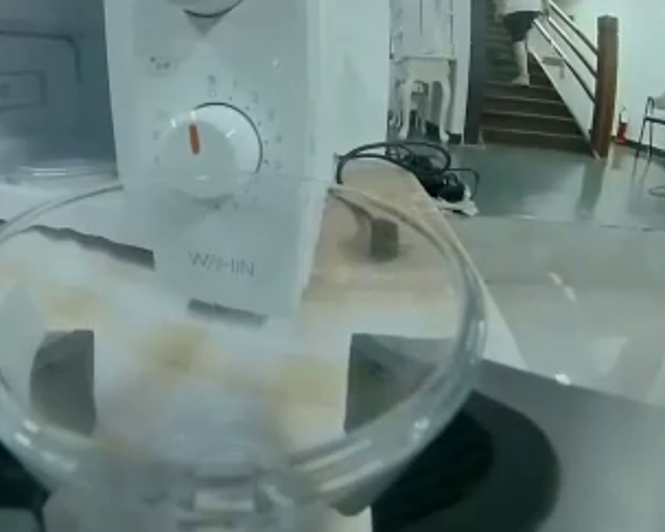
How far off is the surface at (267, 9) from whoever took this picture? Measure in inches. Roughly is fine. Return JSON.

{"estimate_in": 4}

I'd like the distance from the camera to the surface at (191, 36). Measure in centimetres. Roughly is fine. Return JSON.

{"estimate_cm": 10}

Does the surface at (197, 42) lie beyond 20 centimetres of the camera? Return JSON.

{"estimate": false}

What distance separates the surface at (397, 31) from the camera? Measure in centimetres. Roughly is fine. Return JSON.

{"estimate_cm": 282}

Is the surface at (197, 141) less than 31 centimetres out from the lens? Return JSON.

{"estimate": true}

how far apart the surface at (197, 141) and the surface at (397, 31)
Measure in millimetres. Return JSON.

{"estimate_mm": 3559}

